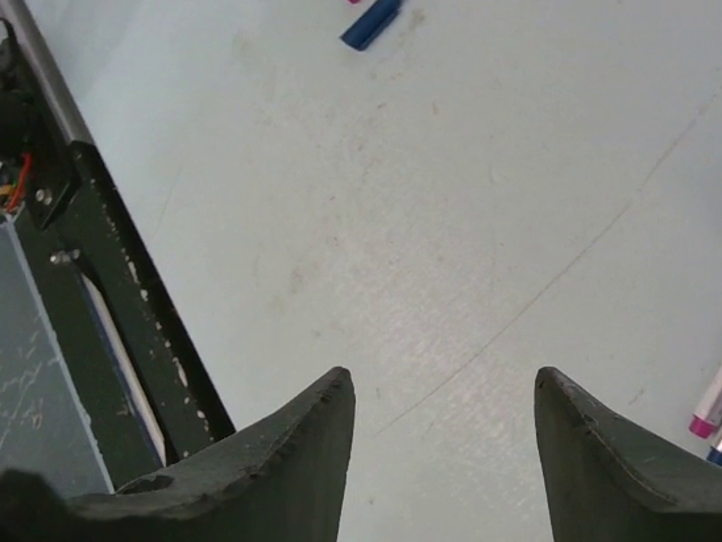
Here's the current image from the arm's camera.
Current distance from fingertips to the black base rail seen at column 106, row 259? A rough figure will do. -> approx 429 millimetres
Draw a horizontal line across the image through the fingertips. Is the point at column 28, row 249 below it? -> no
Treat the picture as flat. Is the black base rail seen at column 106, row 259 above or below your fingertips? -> above
